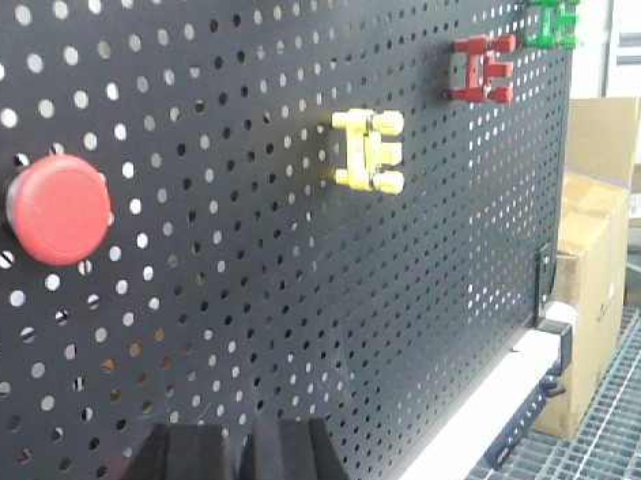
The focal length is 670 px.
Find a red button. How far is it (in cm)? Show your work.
Pixel: (59, 207)
Endpoints: (22, 246), (97, 171)
Span in the image = √((97 - 22)² + (246 - 171)²) = 106 px
Physical span ≈ 3.9 cm
Depth = focal length · physical span / span in the image = 670 · 3.9 / 106 = 24.7 cm
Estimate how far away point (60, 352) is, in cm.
27.1
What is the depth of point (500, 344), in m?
0.670
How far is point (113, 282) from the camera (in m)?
0.285
